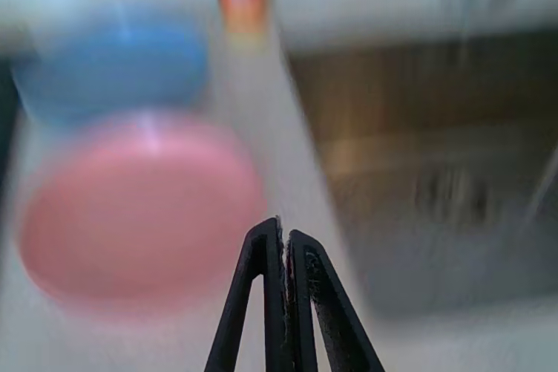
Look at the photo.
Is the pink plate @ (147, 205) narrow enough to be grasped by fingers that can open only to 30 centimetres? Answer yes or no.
yes

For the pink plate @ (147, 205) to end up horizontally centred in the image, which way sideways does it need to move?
right

